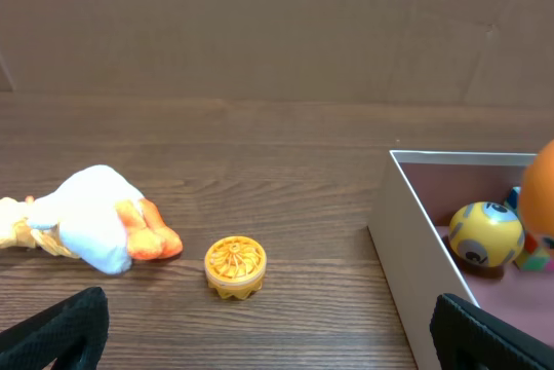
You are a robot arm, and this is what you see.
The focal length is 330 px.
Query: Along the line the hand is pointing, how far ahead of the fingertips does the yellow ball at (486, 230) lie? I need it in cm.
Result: 16.2 cm from the fingertips.
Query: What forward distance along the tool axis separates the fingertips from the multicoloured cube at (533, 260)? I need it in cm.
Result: 17.0 cm or so.
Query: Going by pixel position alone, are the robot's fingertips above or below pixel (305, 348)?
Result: The robot's fingertips appear above pixel (305, 348) in the 2D image.
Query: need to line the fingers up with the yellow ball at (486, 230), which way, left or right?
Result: Confirmed: right.
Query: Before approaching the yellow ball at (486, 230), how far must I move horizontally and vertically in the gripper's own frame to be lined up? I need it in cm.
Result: To center the yellow ball at (486, 230) on the tool axis, the gripper moves 18.0 cm to the right and 8.3 cm down.
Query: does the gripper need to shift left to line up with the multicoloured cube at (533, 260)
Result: No.
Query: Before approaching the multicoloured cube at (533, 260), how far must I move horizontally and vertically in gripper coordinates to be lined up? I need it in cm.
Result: Go 23.8 cm to the right and 12.0 cm down.
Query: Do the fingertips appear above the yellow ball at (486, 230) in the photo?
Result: No.
